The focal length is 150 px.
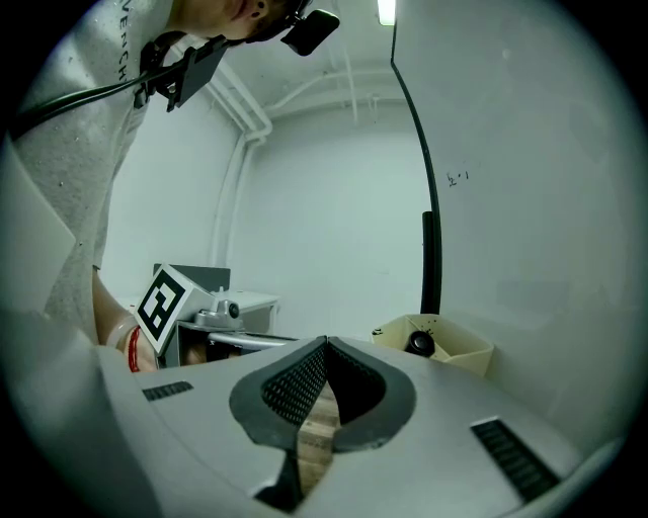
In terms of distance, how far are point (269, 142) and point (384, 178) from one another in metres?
1.85

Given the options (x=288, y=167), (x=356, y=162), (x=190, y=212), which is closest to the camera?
(x=190, y=212)

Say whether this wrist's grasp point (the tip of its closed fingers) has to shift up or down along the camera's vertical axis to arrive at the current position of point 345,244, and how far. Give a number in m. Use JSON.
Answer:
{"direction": "up", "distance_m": 0.197}

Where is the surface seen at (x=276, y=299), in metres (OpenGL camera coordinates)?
(-0.556, -0.482, -1.683)

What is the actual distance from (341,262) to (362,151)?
137.3 centimetres

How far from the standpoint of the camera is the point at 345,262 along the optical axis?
1574 millimetres

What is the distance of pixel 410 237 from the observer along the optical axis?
4.646ft

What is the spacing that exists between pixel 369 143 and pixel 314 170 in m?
0.77

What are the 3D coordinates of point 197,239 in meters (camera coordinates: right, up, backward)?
(-1.407, 0.208, -1.404)

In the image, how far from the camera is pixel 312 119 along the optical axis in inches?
73.03

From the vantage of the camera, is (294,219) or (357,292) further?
(294,219)

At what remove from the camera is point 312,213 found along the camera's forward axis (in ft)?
5.59

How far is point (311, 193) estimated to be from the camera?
5.667 feet

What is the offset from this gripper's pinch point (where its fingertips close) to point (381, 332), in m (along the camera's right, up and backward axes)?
(0.087, -0.054, -0.095)

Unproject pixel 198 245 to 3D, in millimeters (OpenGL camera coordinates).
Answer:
(-1407, 142, -1424)

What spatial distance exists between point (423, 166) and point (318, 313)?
203.5 cm

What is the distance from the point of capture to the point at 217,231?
1569 mm

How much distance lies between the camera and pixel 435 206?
21.1 cm

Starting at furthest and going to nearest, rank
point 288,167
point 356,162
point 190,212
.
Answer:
point 288,167, point 356,162, point 190,212

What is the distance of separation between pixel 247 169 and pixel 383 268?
6.963 ft

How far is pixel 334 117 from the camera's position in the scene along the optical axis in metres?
1.77

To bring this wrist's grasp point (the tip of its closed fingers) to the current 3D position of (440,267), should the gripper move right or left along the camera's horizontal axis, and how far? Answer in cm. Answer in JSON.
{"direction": "right", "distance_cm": 17.6}

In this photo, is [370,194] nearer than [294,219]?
Yes

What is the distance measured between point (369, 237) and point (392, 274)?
444 millimetres

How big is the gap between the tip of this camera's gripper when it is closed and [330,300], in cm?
154.2

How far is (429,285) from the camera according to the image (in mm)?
211

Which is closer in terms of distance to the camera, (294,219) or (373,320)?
(373,320)
